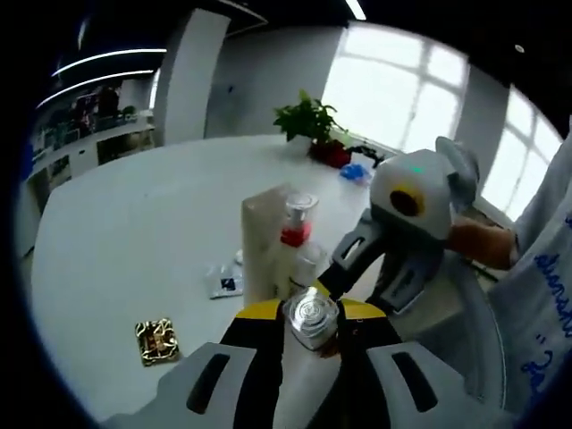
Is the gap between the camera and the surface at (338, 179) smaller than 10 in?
No
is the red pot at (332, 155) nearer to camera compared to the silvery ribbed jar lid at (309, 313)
No
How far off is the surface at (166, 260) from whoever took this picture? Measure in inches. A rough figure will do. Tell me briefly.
The depth of the surface at (166, 260) is 10 in.
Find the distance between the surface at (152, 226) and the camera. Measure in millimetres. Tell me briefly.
The surface at (152, 226) is at a depth of 312 mm.
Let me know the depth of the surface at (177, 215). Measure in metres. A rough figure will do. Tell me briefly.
Looking through the camera, the surface at (177, 215) is about 0.36 m away.
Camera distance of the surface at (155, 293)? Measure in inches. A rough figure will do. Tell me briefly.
The depth of the surface at (155, 293) is 8 in.
